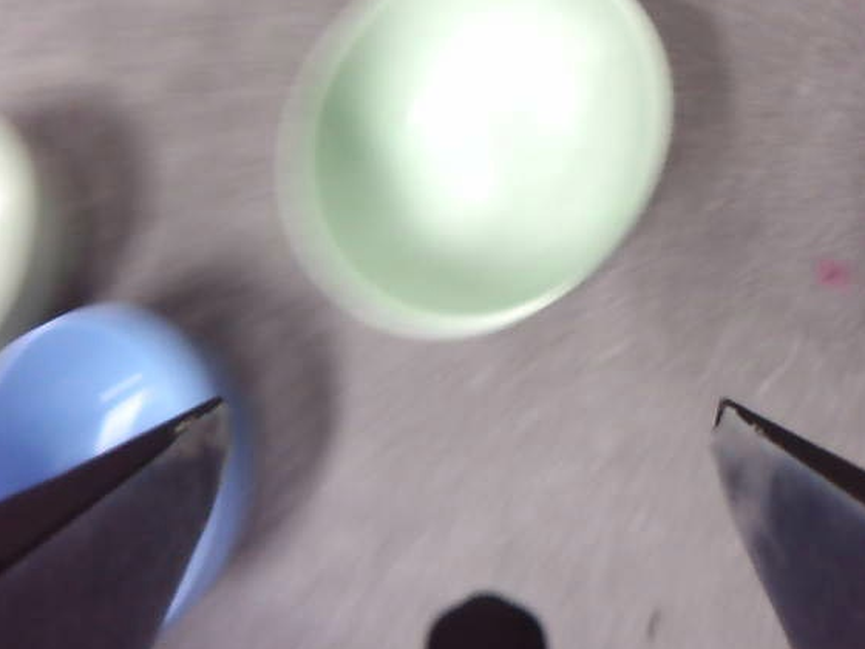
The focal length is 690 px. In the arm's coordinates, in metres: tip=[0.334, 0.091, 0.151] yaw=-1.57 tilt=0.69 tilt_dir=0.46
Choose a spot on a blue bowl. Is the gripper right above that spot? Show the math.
Blue bowl: at (94, 441)
Spot straight below the gripper: (598, 435)
Error right in the picture ~ -0.233 m
Error up in the picture ~ -0.004 m
Picture right, in the arm's axes = (cos(yaw), sin(yaw)) = (cos(-1.57), sin(-1.57)) = (0.001, -1.000)
Picture up, in the arm's axes = (-sin(yaw), cos(yaw)) = (1.000, 0.001)
Move = error right * picture right + error up * picture up = -0.233 * (0.001, -1.000) + (-0.004) * (1.000, 0.001) = (-0.004, 0.233) m
Target = tip + move = (0.334, 0.091) + (-0.004, 0.233) = (0.330, 0.324) m
Distance to move = sqrt((-0.004)**2 + 0.233**2) = 0.233 m
Lined up (within 0.02 m)? 0.233 >= 0.02, so no
